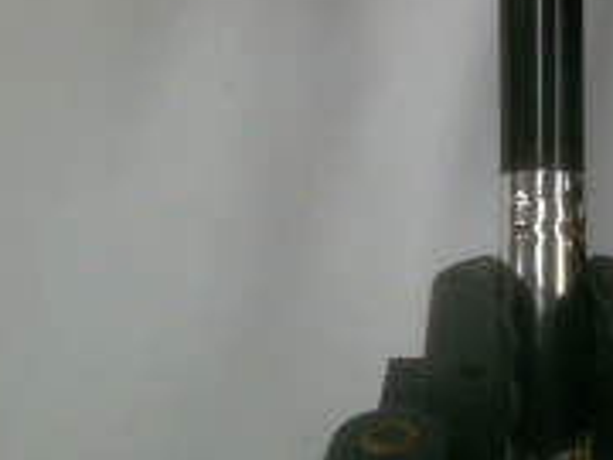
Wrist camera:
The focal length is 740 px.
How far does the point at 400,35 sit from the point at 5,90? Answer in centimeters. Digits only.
9.5

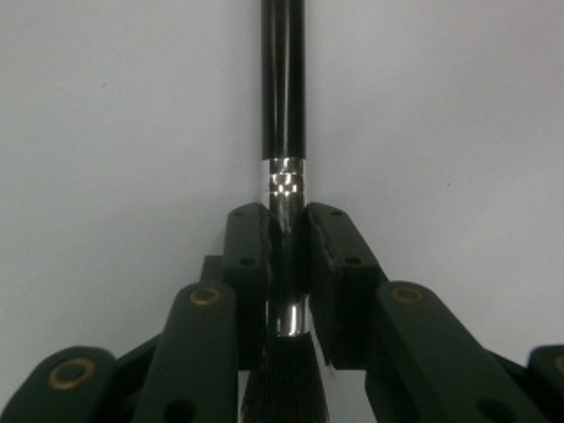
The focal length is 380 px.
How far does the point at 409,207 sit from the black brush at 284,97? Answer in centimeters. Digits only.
6.1

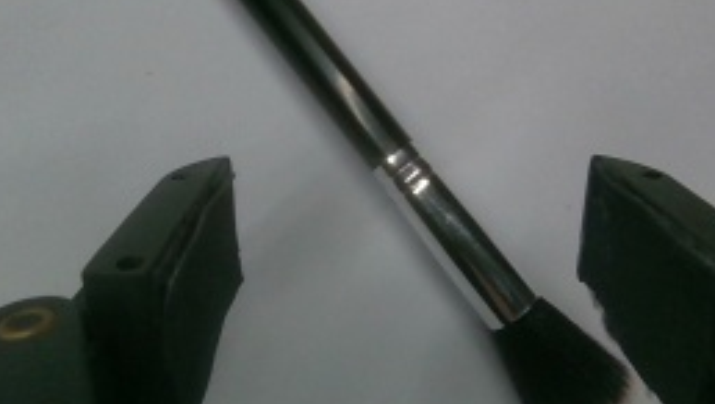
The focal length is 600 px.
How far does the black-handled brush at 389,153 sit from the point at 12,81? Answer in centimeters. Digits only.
8.7

